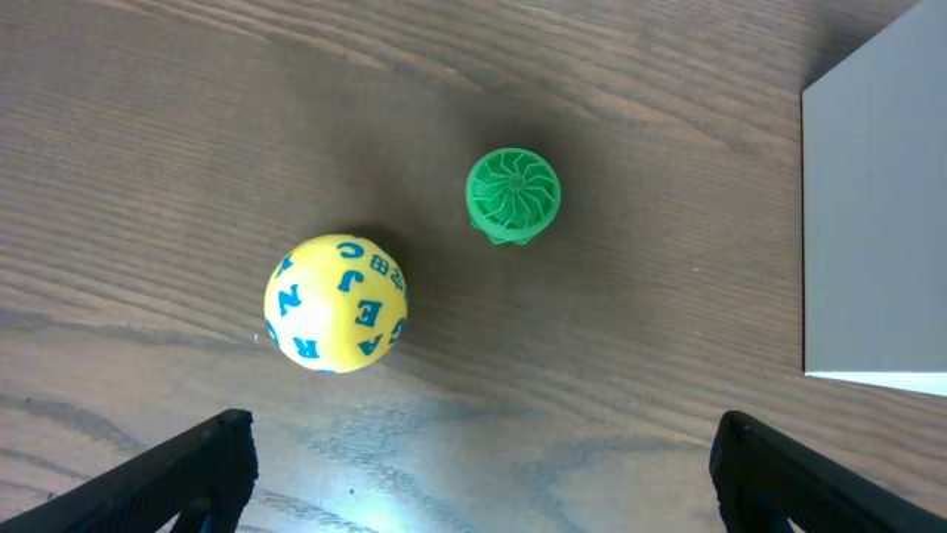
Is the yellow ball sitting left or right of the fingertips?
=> left
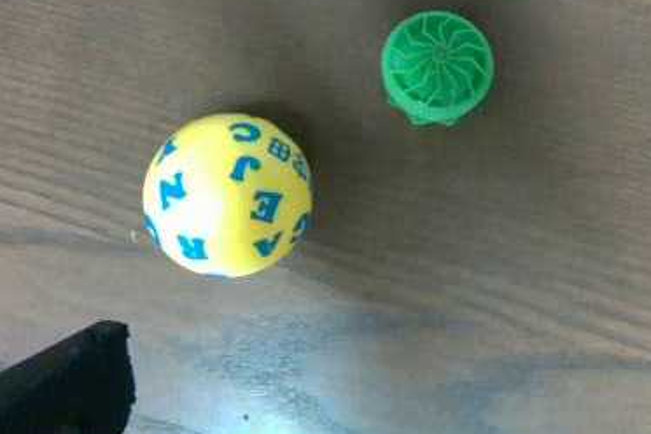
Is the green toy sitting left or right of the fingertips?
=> right
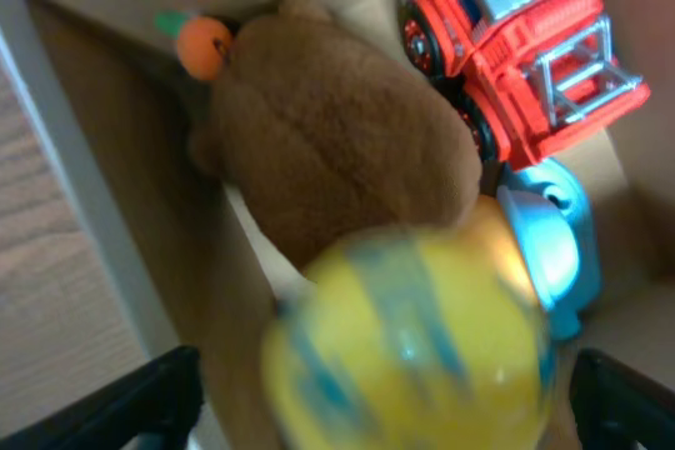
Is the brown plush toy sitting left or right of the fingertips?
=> left
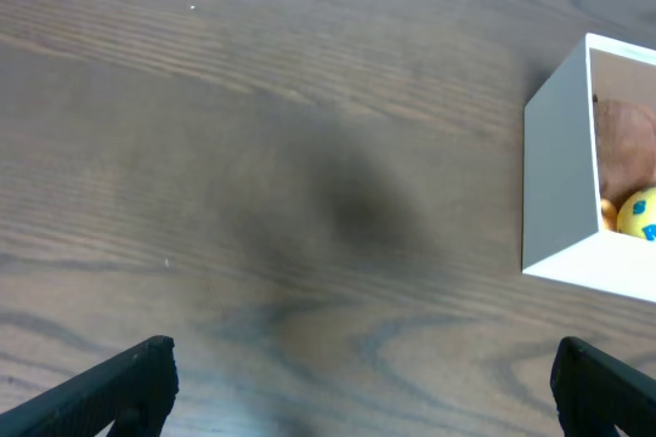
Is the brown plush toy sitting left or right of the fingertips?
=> right
